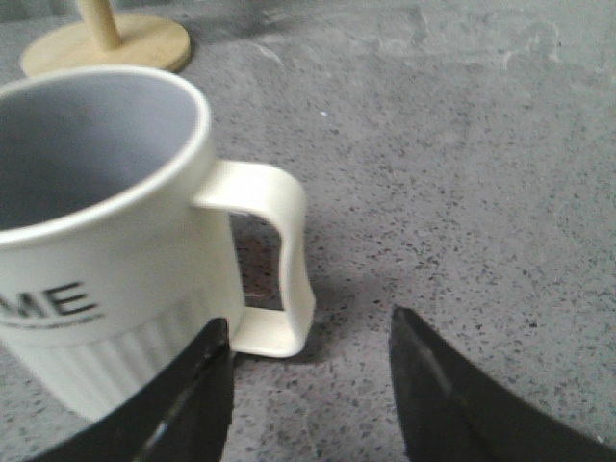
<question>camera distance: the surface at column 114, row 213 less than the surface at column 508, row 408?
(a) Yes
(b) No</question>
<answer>b</answer>
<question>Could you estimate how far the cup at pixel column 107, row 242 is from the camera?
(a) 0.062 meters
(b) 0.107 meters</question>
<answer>b</answer>
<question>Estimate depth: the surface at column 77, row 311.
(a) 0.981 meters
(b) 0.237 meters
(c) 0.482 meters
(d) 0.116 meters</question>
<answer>d</answer>
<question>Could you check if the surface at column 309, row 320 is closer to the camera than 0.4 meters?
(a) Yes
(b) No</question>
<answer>a</answer>
